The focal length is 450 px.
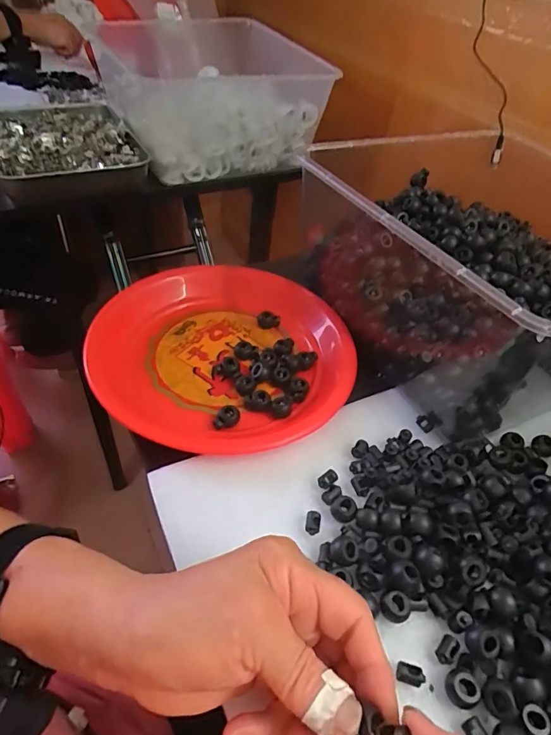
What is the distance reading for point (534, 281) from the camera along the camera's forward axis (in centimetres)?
38.6

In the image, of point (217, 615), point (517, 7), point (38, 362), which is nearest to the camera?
point (217, 615)

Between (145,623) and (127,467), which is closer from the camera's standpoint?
(145,623)

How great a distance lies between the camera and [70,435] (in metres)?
1.193

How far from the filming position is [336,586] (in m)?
0.215

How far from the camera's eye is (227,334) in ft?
1.434

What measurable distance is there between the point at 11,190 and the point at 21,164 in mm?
48

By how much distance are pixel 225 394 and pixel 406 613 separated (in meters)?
0.207

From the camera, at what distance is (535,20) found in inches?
26.26

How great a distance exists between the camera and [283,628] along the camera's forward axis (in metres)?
0.195

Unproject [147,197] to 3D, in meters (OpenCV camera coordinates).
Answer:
(-0.179, -0.238, 0.631)

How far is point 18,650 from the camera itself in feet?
0.773

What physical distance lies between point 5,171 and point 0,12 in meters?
0.273

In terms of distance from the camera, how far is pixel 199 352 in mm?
415

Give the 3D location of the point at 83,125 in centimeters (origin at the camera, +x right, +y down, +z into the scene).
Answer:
(-26.4, -33.2, 61.9)

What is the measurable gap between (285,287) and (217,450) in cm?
20.3

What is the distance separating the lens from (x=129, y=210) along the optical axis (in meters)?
0.663

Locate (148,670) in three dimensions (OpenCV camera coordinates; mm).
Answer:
(-53, 128, 190)

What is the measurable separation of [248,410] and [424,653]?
0.668 feet

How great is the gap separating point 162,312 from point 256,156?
0.369 meters

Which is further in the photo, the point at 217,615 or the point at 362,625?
the point at 362,625

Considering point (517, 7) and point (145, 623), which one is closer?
point (145, 623)

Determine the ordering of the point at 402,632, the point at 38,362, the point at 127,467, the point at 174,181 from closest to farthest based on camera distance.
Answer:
1. the point at 402,632
2. the point at 174,181
3. the point at 127,467
4. the point at 38,362
